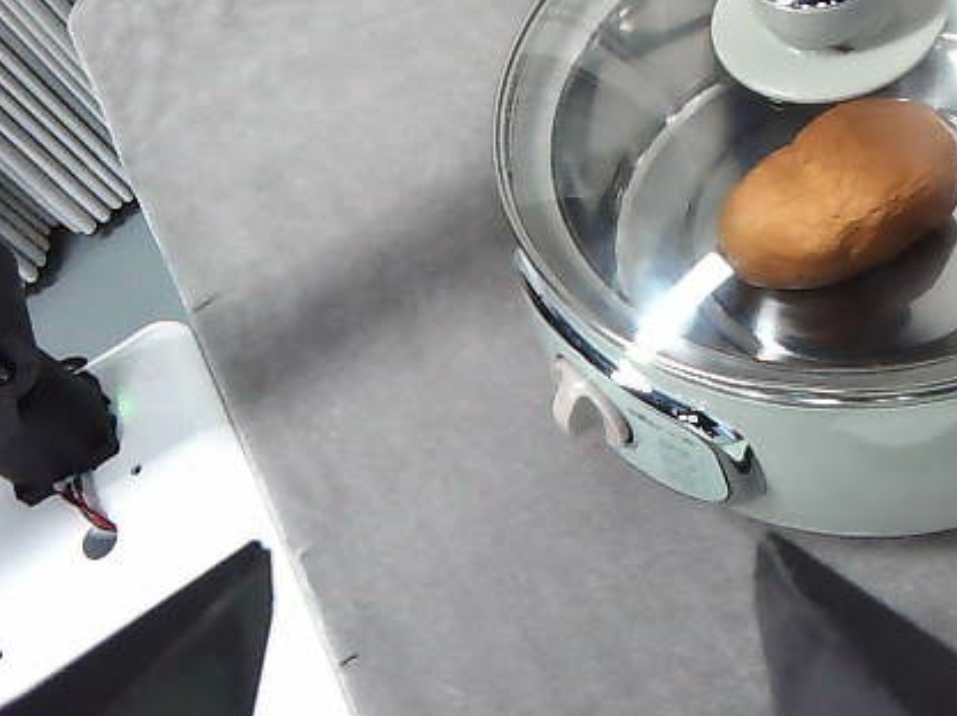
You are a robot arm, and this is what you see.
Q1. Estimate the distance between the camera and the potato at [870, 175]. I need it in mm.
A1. 368 mm

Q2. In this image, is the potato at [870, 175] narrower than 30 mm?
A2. no

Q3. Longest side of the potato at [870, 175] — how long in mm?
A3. 89 mm

